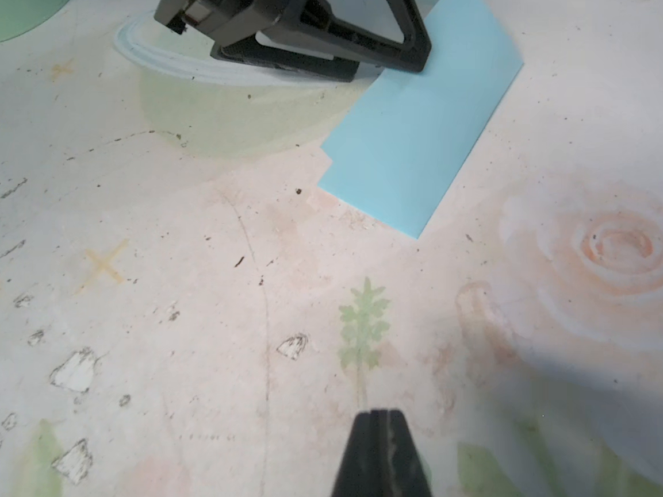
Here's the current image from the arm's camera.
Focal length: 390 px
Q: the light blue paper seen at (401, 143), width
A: Approximately 59 mm
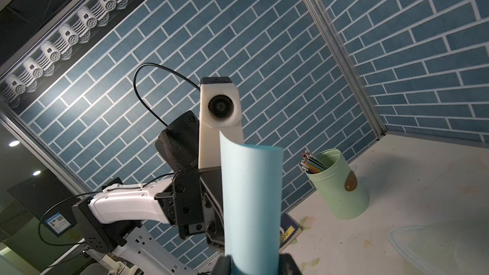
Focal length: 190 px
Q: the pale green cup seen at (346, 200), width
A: Approximately 98 mm
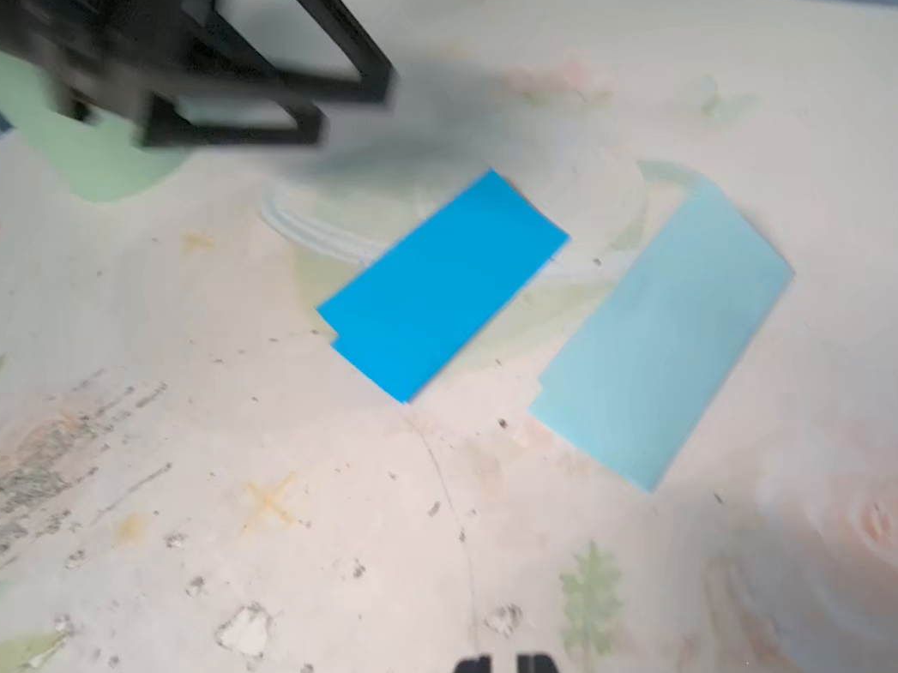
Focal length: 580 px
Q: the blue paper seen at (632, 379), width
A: Approximately 58 mm
